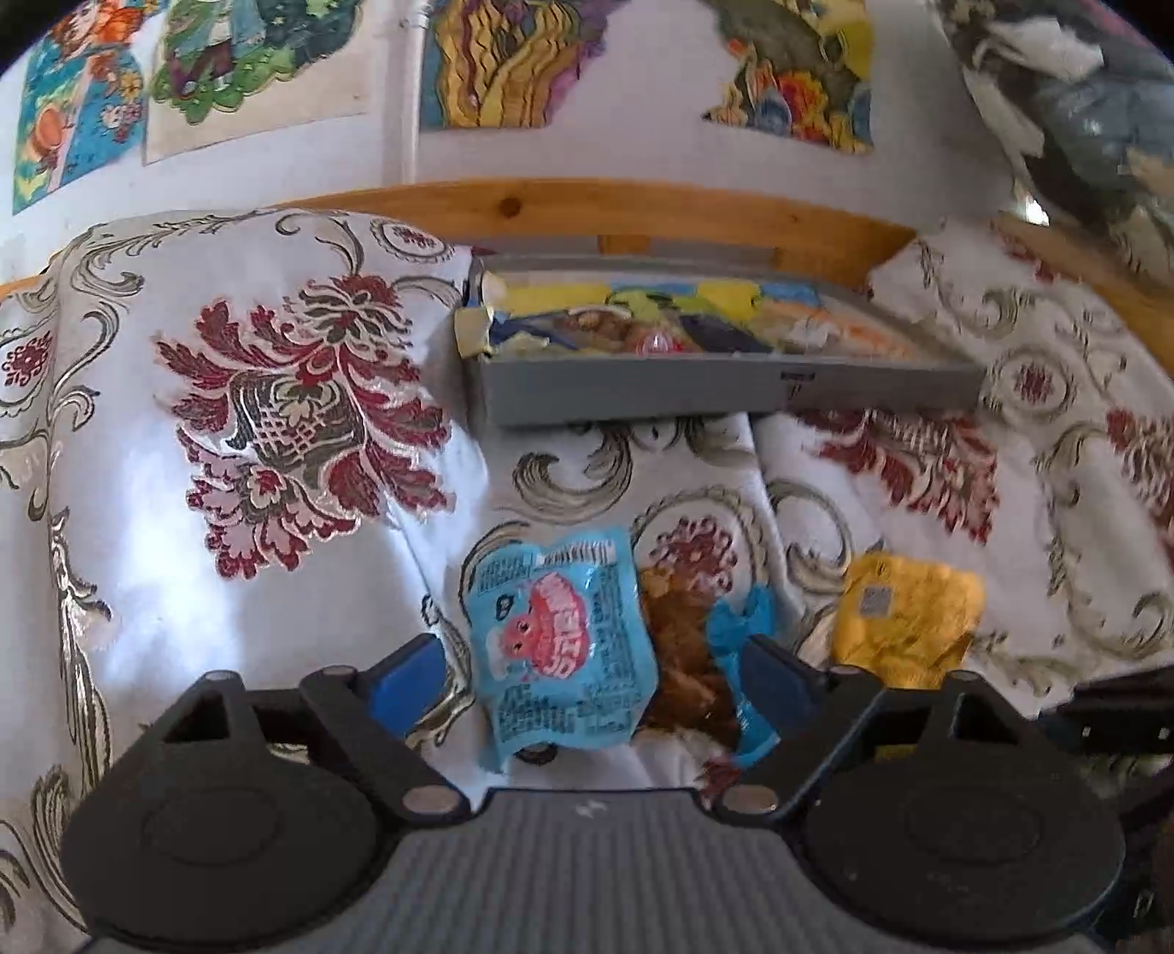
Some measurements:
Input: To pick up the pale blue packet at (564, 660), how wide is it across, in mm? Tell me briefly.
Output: Best guess: 60 millimeters.
